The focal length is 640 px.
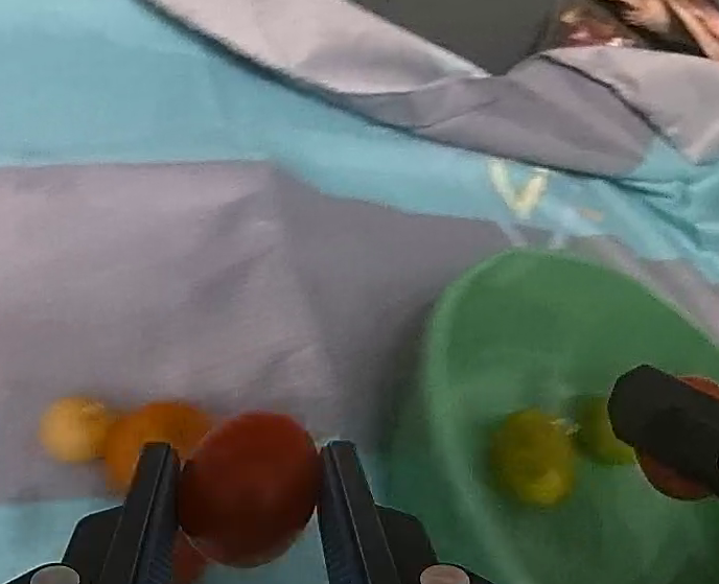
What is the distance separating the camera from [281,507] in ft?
0.354

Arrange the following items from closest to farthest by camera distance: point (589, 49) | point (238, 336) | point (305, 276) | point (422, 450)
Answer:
point (422, 450) → point (238, 336) → point (305, 276) → point (589, 49)

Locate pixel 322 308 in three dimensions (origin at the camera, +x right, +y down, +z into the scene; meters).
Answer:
(-0.016, 0.007, 0.282)

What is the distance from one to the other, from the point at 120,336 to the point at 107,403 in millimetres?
33

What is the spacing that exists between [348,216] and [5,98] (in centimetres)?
22.5

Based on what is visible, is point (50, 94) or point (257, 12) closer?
point (50, 94)

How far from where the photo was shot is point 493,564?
16.5 cm

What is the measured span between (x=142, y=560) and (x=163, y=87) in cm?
38.6

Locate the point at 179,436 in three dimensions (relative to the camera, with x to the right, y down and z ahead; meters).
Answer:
(-0.060, 0.049, 0.209)

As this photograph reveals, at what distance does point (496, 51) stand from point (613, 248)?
234mm

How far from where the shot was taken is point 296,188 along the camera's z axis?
336 mm

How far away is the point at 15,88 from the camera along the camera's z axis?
1.161 feet

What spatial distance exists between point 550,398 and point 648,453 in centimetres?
19.8

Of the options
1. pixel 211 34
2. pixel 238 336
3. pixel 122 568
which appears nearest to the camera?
pixel 122 568

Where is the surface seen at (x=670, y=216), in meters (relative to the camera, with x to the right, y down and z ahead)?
(0.307, -0.072, 0.577)

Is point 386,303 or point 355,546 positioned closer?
point 355,546

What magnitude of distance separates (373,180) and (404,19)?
0.241 m

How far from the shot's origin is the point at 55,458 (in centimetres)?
21.7

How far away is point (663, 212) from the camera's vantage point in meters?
0.579

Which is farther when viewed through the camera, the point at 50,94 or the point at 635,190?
the point at 635,190

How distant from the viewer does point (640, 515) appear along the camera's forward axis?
0.293 metres

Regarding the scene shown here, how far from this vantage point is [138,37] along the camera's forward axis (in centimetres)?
43.4

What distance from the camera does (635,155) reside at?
56.0cm
